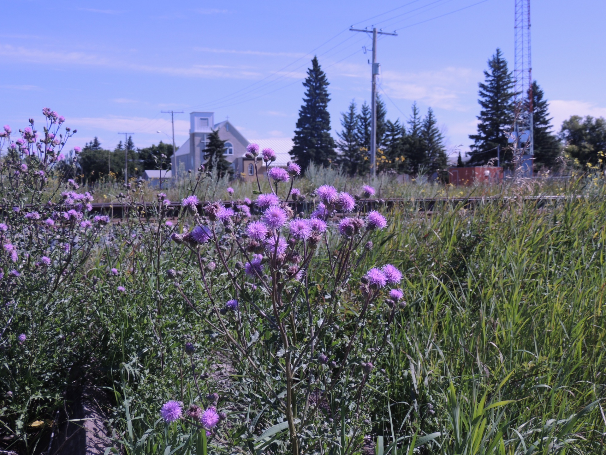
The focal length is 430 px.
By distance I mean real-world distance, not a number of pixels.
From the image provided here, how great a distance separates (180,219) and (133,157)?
6971 cm

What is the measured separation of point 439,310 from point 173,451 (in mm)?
2112

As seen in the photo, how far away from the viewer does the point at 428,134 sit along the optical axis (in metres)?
58.9

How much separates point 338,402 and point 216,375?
1059mm

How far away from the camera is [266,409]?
1939 millimetres

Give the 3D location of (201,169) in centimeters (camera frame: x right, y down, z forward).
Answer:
(-89, -51, 381)

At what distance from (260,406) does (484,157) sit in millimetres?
57199

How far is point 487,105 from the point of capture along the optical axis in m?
55.2

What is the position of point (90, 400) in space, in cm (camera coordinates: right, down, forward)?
(-127, 103, 260)

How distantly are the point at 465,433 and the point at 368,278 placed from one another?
85 cm

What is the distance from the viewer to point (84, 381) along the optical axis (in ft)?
9.07

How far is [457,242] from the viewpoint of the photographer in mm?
4141

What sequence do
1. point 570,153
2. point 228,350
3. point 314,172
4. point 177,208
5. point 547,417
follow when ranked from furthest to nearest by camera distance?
point 570,153
point 314,172
point 177,208
point 228,350
point 547,417

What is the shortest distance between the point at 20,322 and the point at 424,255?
317cm

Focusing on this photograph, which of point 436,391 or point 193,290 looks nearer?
point 436,391

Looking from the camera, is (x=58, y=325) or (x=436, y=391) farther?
(x=58, y=325)

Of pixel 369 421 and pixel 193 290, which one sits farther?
pixel 193 290

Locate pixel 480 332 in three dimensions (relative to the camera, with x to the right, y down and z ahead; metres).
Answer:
(1.07, 0.63, 2.63)

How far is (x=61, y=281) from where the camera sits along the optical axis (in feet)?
10.3

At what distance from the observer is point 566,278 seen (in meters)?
3.64

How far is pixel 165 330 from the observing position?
2650 millimetres

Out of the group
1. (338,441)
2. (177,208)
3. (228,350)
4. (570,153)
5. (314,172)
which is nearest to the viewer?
(338,441)

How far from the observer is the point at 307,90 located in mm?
57438
